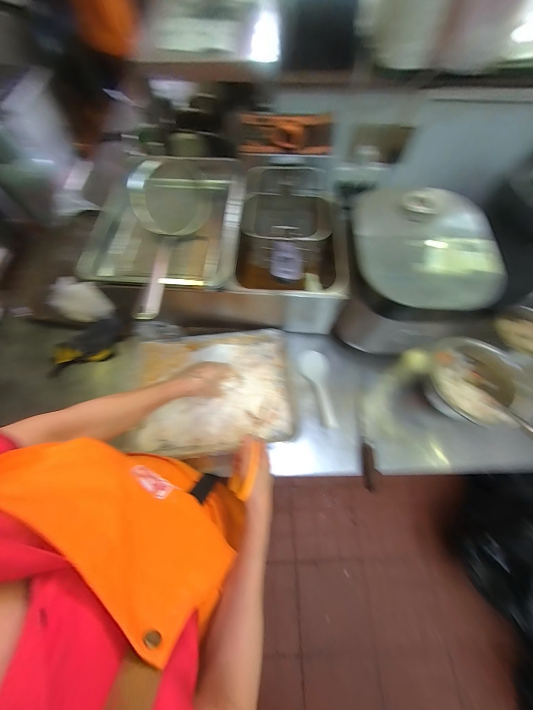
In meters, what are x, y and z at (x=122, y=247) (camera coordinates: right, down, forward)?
(-0.333, -0.249, 0.563)

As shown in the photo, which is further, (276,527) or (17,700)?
(276,527)

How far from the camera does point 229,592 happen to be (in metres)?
0.34

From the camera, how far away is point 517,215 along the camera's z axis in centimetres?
54.3

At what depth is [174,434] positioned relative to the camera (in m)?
0.56

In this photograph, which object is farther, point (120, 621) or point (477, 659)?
point (477, 659)

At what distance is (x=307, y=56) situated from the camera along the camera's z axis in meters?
0.62

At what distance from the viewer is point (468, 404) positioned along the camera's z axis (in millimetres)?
532

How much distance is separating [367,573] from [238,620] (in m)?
1.24

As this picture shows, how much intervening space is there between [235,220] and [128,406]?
17.10 inches

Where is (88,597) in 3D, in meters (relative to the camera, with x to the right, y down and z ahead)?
(-0.126, 0.171, 0.172)

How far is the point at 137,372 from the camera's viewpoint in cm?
59.8

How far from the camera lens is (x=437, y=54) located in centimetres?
52.2

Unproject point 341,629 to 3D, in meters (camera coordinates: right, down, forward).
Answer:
(0.329, 1.209, 1.073)

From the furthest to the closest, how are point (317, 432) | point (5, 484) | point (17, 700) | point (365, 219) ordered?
1. point (317, 432)
2. point (365, 219)
3. point (5, 484)
4. point (17, 700)

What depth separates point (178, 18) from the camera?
595mm

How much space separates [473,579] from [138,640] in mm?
1470

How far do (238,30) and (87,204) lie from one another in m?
0.66

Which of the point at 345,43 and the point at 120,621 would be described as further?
the point at 345,43

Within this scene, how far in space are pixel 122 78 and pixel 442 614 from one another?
118.10 inches

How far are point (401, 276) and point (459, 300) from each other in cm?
10.2

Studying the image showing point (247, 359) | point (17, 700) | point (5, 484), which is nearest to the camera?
point (17, 700)

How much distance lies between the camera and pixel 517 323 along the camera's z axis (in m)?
0.64
